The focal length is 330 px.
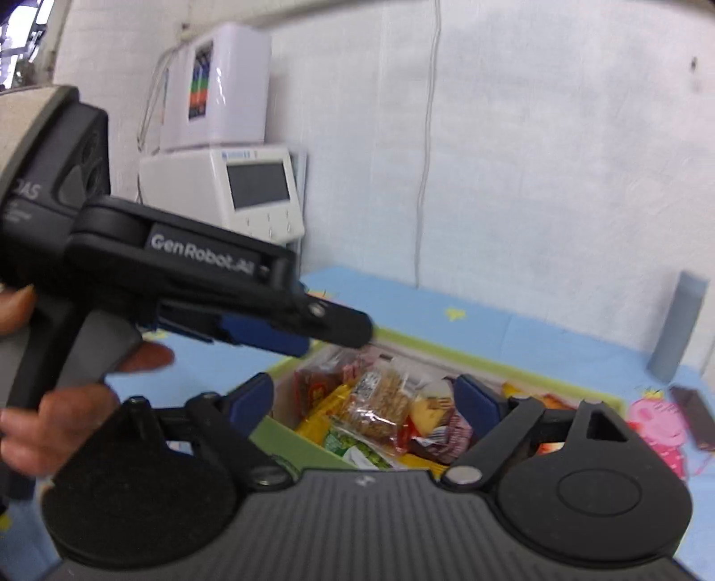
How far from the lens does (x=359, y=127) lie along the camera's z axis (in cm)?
64.9

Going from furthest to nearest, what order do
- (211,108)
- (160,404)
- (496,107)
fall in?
(211,108), (496,107), (160,404)

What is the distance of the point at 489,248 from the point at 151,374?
58.5 centimetres

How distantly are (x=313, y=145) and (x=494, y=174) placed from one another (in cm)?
41.7

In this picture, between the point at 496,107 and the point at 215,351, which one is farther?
the point at 496,107

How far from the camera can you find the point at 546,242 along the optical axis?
53.6 cm

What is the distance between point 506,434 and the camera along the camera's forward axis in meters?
0.071

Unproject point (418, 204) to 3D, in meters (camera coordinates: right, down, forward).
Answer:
(0.098, -0.184, 0.639)

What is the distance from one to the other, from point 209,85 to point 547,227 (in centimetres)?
73.1

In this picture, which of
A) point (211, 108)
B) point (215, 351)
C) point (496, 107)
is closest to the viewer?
point (215, 351)

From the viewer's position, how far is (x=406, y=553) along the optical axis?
37 millimetres

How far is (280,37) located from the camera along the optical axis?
2.176 ft

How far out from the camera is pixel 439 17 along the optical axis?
484mm

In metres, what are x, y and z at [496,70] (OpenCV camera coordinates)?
(0.236, -0.418, 0.477)

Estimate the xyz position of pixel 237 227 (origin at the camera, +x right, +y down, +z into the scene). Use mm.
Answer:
(-256, -135, 605)

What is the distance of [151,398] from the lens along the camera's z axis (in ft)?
0.961

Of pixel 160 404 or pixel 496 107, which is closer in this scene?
pixel 160 404

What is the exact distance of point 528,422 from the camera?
0.075 metres

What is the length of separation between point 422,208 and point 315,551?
648mm

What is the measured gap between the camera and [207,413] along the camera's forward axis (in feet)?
0.249

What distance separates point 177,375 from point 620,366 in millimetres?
638

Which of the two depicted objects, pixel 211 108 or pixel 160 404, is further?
pixel 211 108

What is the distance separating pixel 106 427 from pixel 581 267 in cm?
64.5
